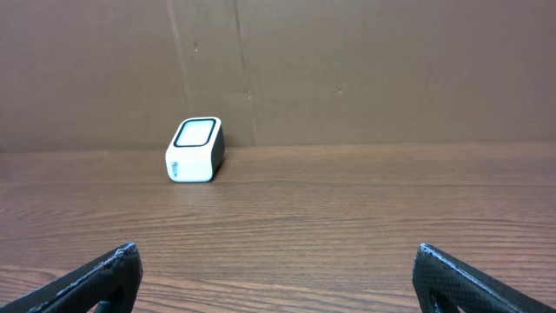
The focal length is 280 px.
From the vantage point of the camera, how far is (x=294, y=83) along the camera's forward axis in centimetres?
59.2

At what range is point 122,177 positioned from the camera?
1.909 ft

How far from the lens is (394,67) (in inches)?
21.47

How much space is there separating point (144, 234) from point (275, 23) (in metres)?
0.44

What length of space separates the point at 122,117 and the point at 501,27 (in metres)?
0.82

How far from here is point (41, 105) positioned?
729 millimetres

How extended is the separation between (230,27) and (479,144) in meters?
0.55

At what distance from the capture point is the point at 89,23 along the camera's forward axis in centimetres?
61.3

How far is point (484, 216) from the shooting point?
0.37 meters

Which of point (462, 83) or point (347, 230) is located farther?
point (462, 83)

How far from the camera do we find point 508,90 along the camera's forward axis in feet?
1.73

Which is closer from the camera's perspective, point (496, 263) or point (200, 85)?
point (496, 263)

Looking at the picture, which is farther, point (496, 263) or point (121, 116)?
point (121, 116)

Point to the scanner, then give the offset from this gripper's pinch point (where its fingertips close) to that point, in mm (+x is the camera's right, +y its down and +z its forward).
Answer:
(195,149), offset (-146, -44, 424)

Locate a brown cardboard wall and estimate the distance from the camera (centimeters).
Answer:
[348,70], 56.3 centimeters

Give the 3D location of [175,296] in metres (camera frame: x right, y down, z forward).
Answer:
(-0.109, 0.154, 0.307)

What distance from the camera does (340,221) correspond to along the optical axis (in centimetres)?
39.3

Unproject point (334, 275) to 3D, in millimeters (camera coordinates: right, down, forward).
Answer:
(65, 133, 312)

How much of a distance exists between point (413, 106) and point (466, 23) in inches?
6.45
